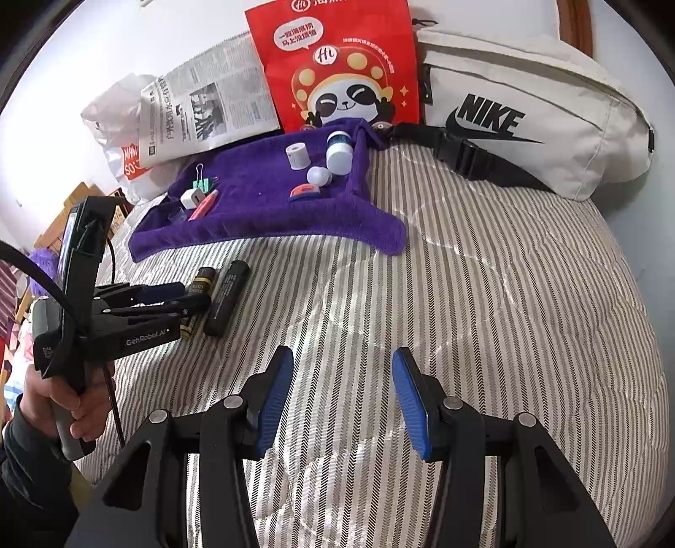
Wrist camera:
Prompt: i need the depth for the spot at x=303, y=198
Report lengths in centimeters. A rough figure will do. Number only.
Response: 26

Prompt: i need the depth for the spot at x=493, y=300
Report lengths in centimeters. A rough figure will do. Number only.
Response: 18

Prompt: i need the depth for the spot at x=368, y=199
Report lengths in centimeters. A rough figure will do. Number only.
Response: 25

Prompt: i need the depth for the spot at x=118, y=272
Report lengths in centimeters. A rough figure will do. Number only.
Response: 32

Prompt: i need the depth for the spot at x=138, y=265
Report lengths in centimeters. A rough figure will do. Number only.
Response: 31

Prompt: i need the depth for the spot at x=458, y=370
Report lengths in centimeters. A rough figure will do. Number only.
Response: 16

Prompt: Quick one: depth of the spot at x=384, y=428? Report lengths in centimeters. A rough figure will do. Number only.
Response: 14

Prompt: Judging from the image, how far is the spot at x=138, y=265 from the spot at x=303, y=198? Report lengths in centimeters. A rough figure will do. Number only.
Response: 29

